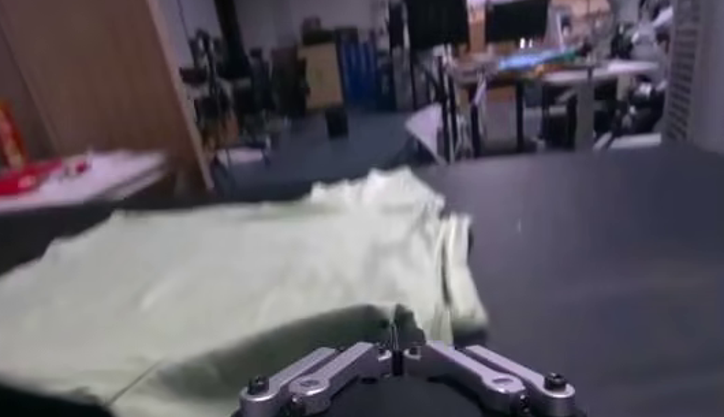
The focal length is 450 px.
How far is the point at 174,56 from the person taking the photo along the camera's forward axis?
1207 mm

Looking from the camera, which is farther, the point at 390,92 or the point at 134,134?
the point at 390,92

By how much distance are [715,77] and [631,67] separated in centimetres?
53.1

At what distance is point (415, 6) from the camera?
2.263 meters

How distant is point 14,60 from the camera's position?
60.94 inches

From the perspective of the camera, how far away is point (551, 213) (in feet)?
1.641

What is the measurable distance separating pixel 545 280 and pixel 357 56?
771.4 centimetres

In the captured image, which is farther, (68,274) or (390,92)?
(390,92)

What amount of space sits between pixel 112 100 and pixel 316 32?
6.359 m

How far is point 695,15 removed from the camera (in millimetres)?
1071

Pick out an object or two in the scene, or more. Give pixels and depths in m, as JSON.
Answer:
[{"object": "shirt", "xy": [231, 283], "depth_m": 0.435}]

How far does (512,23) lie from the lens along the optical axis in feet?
12.222

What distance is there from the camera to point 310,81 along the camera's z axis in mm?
7765

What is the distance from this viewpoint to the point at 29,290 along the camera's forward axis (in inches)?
18.96

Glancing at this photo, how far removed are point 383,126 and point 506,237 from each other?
535.7 centimetres

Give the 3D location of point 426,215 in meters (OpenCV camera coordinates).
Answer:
(0.077, 0.008, 0.529)

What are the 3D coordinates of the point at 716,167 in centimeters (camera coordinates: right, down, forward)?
(44.3, -5.1, 55.0)
